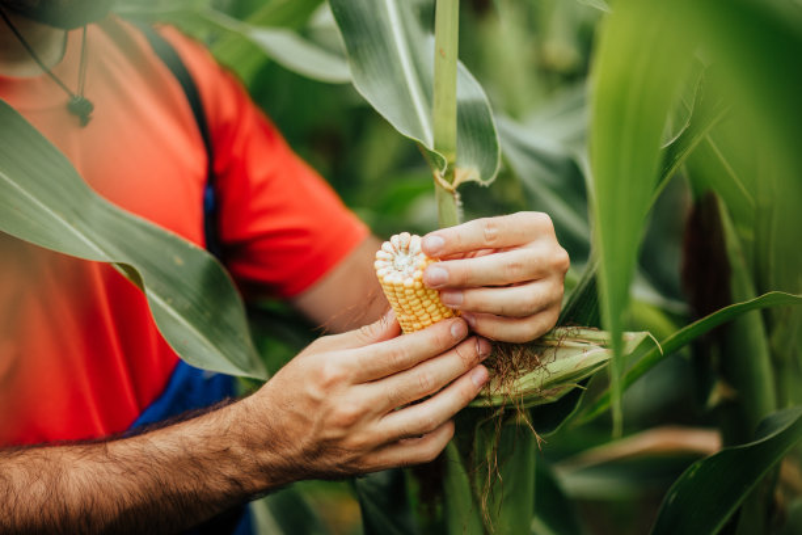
Between the corn husk at (556, 367) and the corn cob at (409, 283), how far is it? I need it in cm.
11.2

With the gripper opened to 2 cm, will the corn cob at (409, 283) fit between the fingers?
No.

which of the corn cob at (409, 283) and the overall strap at (203, 130) does the camera see from farther away
overall strap

